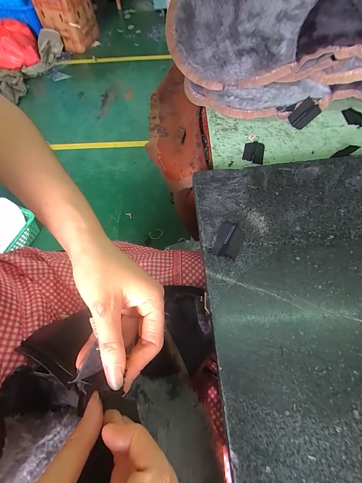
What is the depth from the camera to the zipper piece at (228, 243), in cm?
22.7
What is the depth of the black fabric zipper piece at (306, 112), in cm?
32.5
